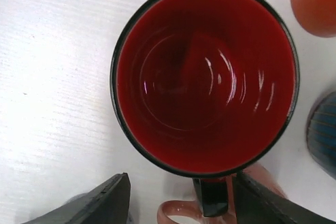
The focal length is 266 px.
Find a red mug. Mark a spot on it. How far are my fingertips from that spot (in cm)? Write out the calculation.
Where the fingertips would meet: pixel (180, 181), depth ≈ 14.9 cm
Red mug: pixel (204, 78), depth ≈ 19.0 cm
Ahead = object depth - fingertip depth = 19.0 - 14.9 = 4.1 cm
Right of the fingertips ≈ 1.7 cm
Down from the fingertips ≈ -6.9 cm
Straight-line distance = √(ahead² + right² + down²) = √(4.1² + 1.7² + (-6.9)²) = 8.2 cm
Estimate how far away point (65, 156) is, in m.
0.207
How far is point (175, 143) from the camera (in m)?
0.172
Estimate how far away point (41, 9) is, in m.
0.179
